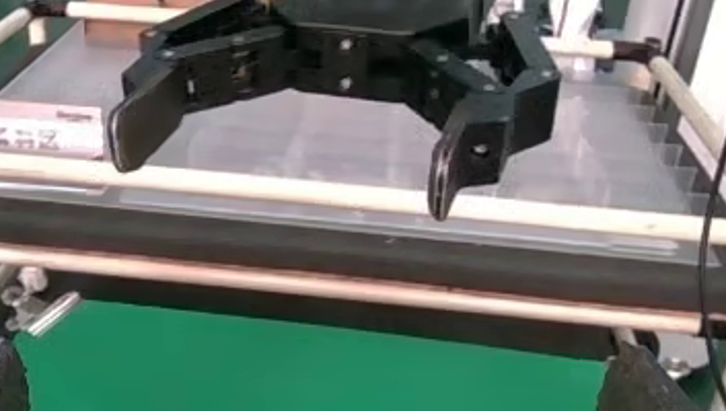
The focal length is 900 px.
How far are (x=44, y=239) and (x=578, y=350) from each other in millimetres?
644

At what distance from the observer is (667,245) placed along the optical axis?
1054 mm

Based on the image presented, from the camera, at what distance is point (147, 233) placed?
1.04 metres

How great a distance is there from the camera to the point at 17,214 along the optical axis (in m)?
1.04

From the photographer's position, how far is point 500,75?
348 millimetres

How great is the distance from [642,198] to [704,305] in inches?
6.26

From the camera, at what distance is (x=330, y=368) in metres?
0.79

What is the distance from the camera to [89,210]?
41.08 inches

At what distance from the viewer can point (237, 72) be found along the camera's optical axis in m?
0.34

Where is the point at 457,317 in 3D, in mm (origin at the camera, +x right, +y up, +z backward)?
(108, -133, -1057)

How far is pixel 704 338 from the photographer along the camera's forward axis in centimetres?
104.0

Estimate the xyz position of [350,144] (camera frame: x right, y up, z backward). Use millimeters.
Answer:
(-20, 77, -1207)

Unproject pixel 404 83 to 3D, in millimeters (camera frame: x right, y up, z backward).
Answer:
(14, 44, -340)

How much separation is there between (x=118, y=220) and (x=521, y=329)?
489 mm

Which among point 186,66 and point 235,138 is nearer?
point 186,66

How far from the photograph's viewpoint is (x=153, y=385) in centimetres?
74.0

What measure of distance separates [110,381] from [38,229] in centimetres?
37.3

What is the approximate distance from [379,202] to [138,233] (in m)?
0.28

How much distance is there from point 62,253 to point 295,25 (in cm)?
78.5
